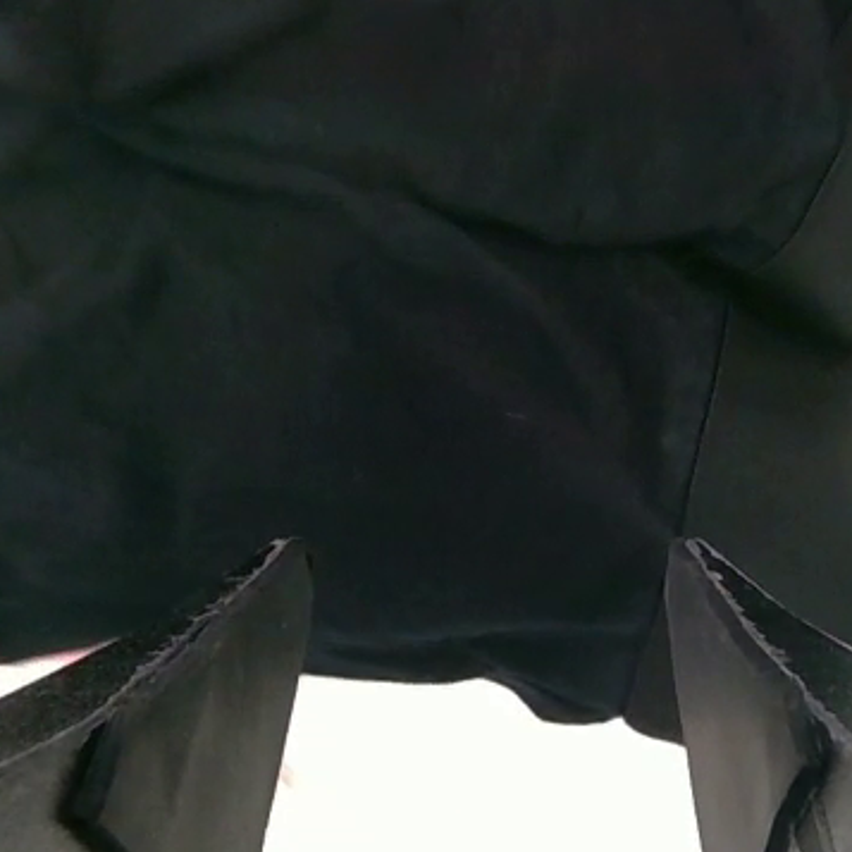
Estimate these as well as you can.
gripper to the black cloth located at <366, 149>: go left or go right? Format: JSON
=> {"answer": "left"}
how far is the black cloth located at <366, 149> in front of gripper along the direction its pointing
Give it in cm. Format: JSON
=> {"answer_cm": 8.7}
